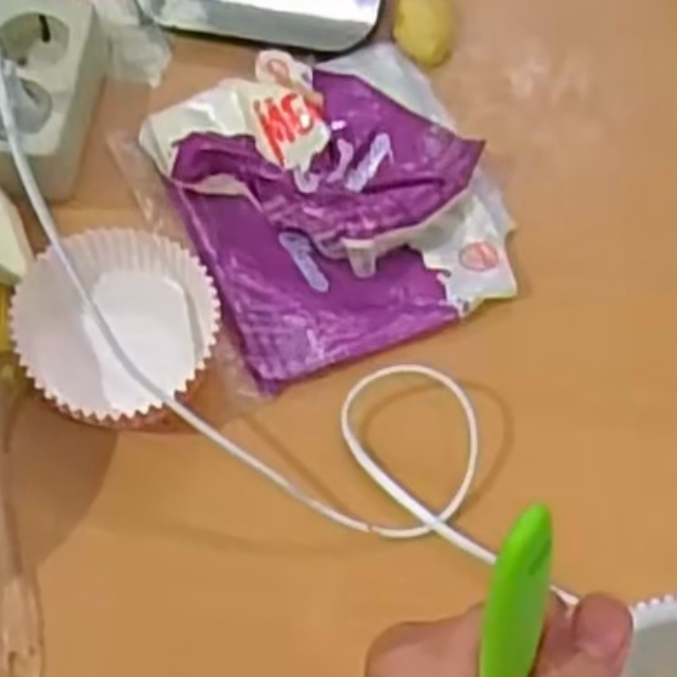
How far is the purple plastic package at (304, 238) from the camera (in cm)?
57.7
